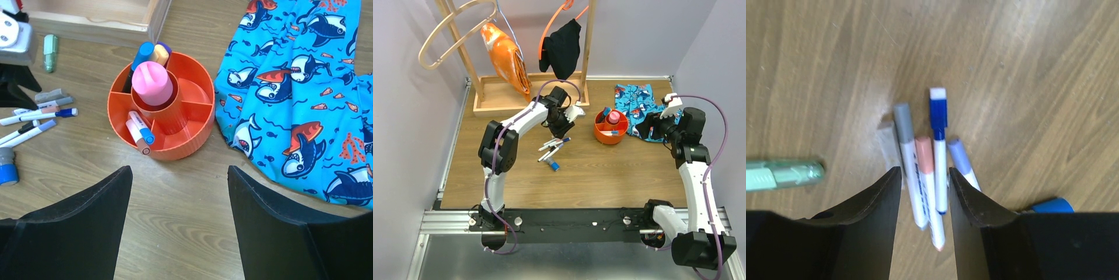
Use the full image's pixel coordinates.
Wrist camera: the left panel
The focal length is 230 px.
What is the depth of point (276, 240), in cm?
6.9
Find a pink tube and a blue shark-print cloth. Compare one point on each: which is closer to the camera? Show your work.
Pink tube: at (153, 81), depth ≈ 24.6 cm
Blue shark-print cloth: at (303, 87), depth ≈ 33.2 cm
Comparison: 24.6 < 33.2
Answer: pink tube
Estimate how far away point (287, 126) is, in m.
0.343
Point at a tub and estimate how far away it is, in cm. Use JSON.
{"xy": [175, 153], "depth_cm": 31.2}
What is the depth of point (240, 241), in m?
0.116
